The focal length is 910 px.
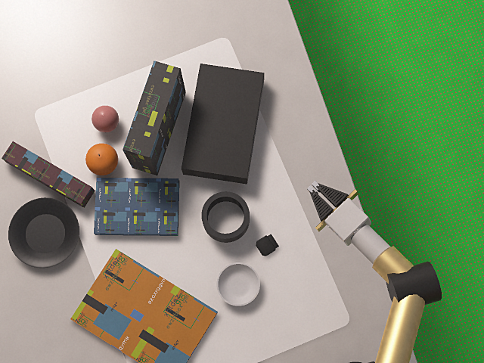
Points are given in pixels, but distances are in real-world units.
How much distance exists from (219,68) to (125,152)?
28.4cm

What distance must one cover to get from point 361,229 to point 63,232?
66.9 centimetres

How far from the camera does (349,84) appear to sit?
2688 millimetres

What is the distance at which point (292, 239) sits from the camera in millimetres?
1877

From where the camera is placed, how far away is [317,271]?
186.1 cm

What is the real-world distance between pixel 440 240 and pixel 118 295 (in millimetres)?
1098

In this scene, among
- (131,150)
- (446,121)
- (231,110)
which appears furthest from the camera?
(446,121)

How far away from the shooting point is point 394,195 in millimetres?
2611

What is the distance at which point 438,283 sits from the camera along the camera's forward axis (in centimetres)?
147.1

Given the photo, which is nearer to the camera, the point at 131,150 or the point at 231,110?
the point at 131,150

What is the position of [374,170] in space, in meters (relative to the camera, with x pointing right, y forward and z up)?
(0.382, 2.628, 0.032)

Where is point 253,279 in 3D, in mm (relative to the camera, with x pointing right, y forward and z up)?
(24, 1849, -198)

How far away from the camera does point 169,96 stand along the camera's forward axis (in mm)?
1793

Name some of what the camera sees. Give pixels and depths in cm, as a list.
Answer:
- box (155, 118): 178.3 cm
- book (143, 313): 183.4 cm

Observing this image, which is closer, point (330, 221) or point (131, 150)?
point (330, 221)

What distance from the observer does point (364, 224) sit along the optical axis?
1539 millimetres

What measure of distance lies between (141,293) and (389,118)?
1115 mm

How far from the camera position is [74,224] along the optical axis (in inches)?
73.75
